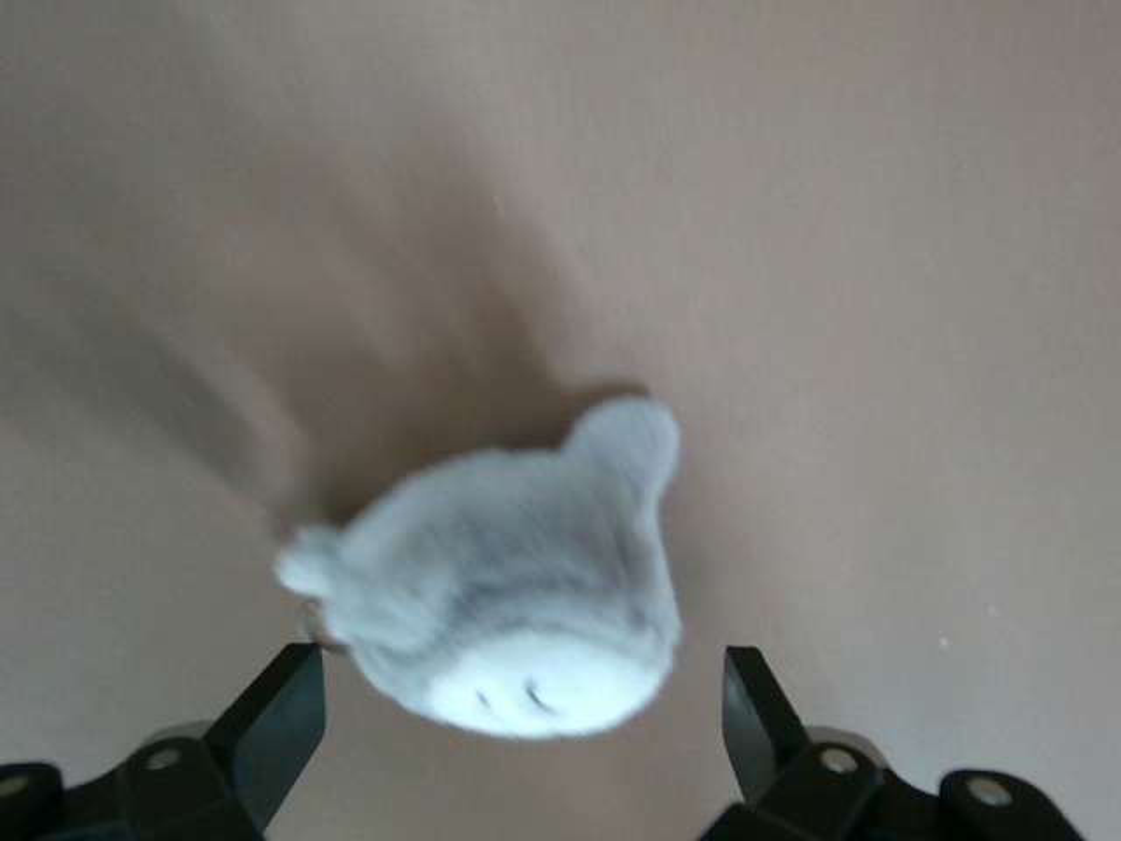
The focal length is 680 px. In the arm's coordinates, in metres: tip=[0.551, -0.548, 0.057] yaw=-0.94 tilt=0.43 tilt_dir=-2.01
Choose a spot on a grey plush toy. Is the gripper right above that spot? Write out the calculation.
Grey plush toy: pixel (496, 594)
Spot straight below the gripper: (513, 637)
Gap right in the picture: about -0.003 m
Gap up in the picture: about 0.010 m
Picture right, in the arm's axes = (cos(yaw), sin(yaw)) = (cos(-0.94), sin(-0.94)) = (0.590, -0.808)
Picture up, in the arm's axes = (-sin(yaw), cos(yaw)) = (0.808, 0.590)
Move = gap right * picture right + gap up * picture up = -0.003 * (0.590, -0.808) + 0.010 * (0.808, 0.590) = (0.006, 0.008) m
Target = tip + move = (0.551, -0.548) + (0.006, 0.008) = (0.557, -0.540) m
Distance to move = sqrt(0.006^2 + 0.008^2) = 0.010 m
Lined up (within 0.02 m)? 0.010 < 0.02, so yes
